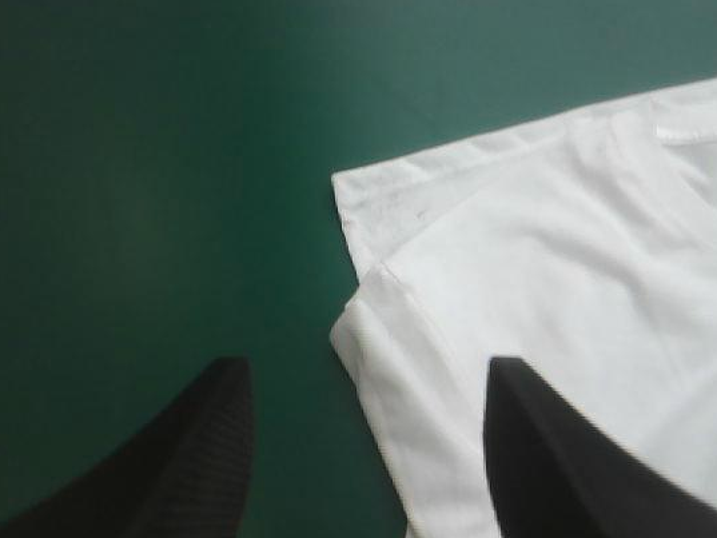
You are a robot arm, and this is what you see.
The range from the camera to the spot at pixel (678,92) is 406 millimeters.
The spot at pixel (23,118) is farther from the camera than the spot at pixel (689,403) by 115 millimeters.
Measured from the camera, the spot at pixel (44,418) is 384 millimeters away.
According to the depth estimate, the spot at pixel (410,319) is 370 millimeters from the camera.
